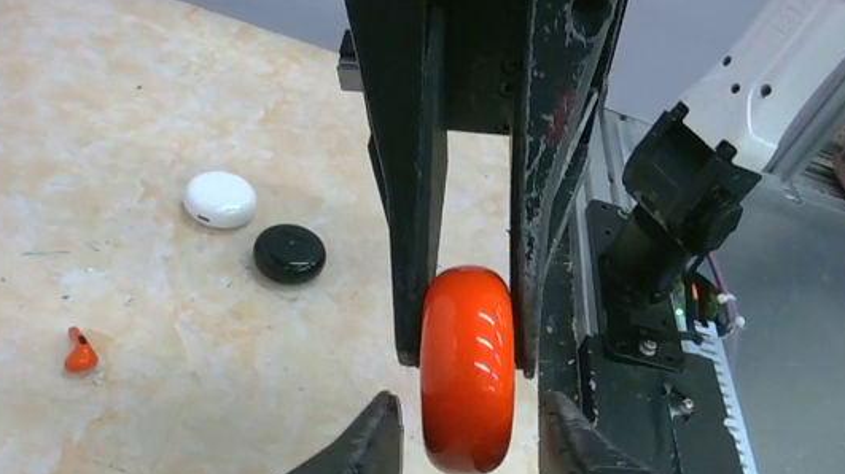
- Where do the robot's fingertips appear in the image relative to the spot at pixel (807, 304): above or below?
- Below.
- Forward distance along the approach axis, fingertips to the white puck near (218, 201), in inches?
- Approx. 10.4 inches.
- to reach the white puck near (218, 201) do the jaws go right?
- No.
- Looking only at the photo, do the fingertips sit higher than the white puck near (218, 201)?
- No.
